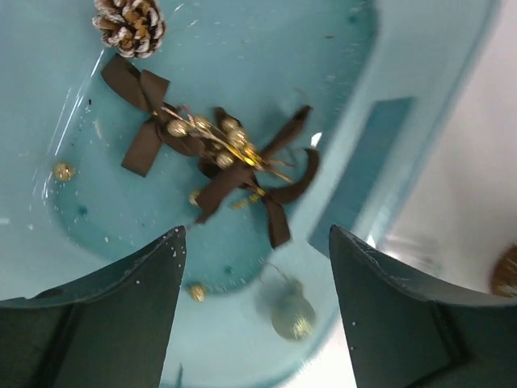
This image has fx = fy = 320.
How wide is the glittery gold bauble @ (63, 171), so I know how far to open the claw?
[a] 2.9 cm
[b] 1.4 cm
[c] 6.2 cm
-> b
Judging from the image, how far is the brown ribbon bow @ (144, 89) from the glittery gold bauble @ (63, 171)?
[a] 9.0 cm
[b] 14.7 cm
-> a
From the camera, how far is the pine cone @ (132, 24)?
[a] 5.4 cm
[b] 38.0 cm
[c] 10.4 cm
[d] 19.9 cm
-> d
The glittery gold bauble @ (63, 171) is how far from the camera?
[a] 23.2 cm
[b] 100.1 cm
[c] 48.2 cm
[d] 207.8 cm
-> a
